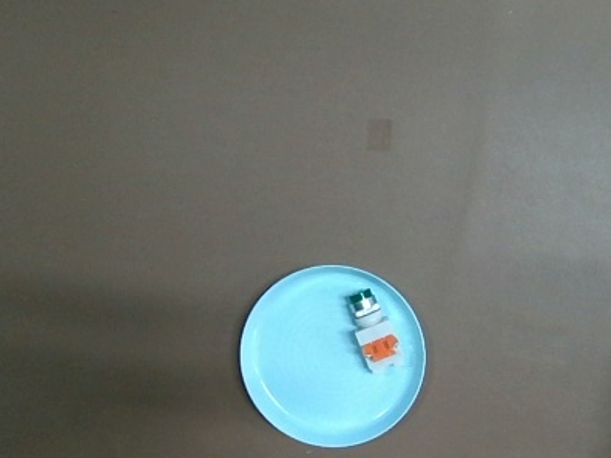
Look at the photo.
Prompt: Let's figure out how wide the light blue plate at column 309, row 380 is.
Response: 7.2 inches

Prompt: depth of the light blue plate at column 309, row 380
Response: 24.0 inches

